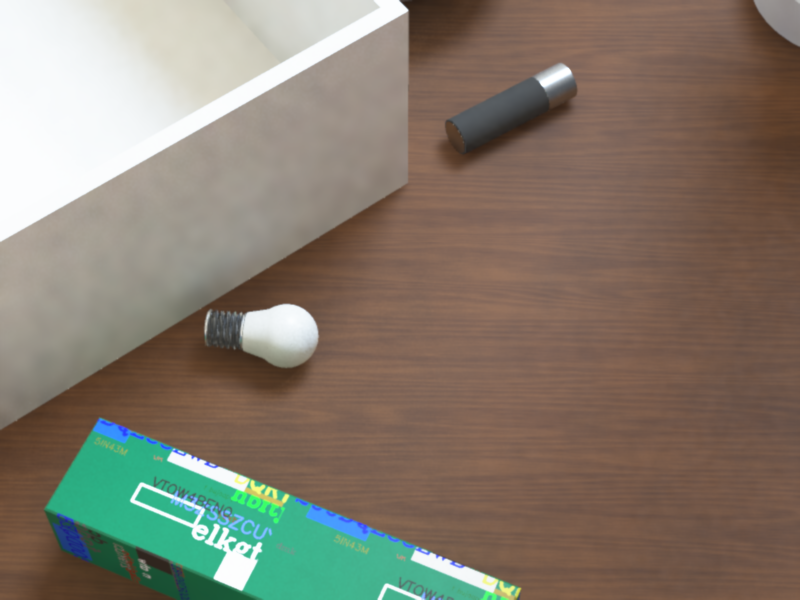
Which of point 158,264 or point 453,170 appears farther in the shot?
point 453,170

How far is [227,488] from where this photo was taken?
66.4cm

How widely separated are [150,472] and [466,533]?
0.133 meters

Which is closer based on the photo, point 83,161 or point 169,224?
point 169,224

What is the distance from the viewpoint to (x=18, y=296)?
2.178 feet

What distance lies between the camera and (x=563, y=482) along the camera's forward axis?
2.330ft

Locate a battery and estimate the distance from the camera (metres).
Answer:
(511,108), 0.796 metres

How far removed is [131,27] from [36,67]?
0.169 ft

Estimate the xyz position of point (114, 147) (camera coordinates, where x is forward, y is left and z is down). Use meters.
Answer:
(0.802, 0.136, -0.073)

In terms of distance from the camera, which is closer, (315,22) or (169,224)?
(169,224)

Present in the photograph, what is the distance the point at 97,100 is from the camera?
81.7 cm

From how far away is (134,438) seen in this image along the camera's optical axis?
67.6 centimetres

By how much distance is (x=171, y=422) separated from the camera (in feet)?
2.382

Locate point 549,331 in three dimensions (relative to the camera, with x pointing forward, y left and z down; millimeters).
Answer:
(750, -67, 14)

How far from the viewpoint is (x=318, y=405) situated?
2.396ft

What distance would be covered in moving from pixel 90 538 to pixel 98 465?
2.9 centimetres

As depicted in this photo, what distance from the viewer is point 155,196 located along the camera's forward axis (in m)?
0.674

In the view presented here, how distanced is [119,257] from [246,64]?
0.176 metres
